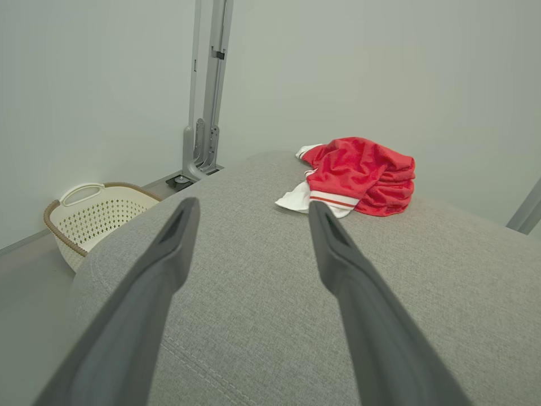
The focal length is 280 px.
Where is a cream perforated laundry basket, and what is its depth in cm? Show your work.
Location: (96, 217)
Endpoints: (57, 242), (128, 183)
Apparent size = √((128 - 57)² + (242 - 183)²) = 92 px
Real size ≈ 22.7 cm
Depth = focal length · real size / apparent size = 280 · 22.7 / 92 = 69.1 cm
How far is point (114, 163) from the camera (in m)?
0.736
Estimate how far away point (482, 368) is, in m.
0.218
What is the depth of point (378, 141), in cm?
77.3
